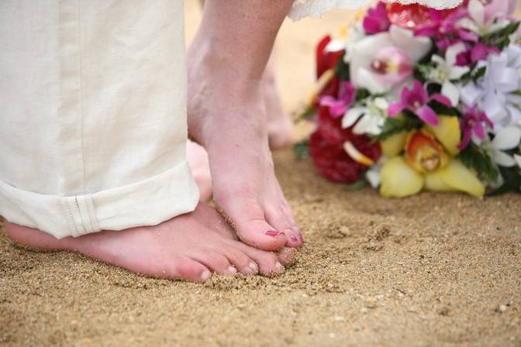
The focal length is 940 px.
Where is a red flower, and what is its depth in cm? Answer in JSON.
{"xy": [339, 158], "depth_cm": 107.5}
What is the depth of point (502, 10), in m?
0.99
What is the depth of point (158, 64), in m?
0.79
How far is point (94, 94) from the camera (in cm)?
77.4
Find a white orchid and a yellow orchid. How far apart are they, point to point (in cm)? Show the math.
White orchid: at (386, 59), depth ≈ 101.2 cm
Yellow orchid: at (426, 162), depth ≈ 99.7 cm
Difference in the image plane ≈ 11.8 cm
Depth difference = 101.2 - 99.7 = 1.5 cm
Straight-line distance = √(difference in the image plane² + depth difference²) = √(11.8² + 1.5²) = 11.9 cm
